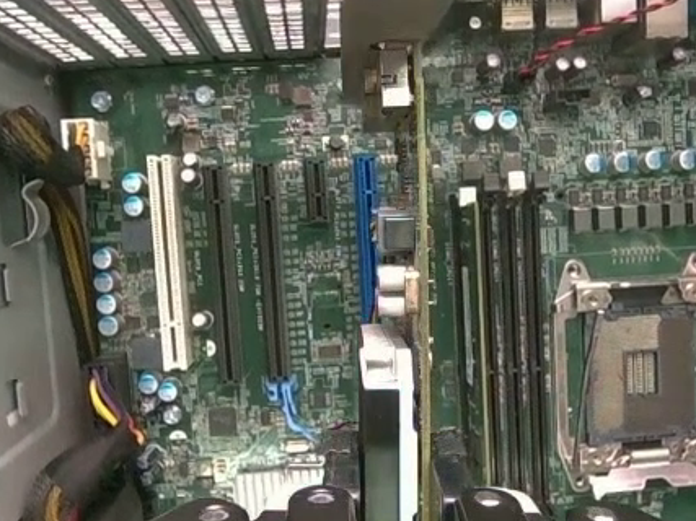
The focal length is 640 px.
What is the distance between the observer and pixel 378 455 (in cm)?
13.6

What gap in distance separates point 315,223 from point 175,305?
65 millimetres

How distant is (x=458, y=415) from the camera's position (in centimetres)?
27.5

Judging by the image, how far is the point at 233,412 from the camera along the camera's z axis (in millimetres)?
271

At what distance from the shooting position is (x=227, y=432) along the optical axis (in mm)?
272

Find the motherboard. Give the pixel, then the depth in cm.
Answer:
(258, 134), 26.5 cm

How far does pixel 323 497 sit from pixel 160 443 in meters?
0.178

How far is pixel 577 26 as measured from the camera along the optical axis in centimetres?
25.5

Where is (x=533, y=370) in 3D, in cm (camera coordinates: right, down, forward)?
(7.9, 4.7, 27.3)

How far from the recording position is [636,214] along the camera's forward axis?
0.875 feet

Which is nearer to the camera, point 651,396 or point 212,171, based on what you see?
point 212,171

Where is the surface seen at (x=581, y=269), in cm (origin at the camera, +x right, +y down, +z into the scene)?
(10.0, 0.4, 27.3)

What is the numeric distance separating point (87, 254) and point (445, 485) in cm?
18.9

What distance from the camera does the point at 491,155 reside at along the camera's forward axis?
0.882 ft

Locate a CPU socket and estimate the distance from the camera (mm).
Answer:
[639, 370], 278 mm

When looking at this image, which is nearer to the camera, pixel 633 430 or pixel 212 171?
pixel 212 171

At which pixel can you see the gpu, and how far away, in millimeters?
(390, 394), 136 millimeters

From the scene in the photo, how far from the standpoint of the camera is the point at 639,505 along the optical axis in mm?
283

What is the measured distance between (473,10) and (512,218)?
0.282 ft
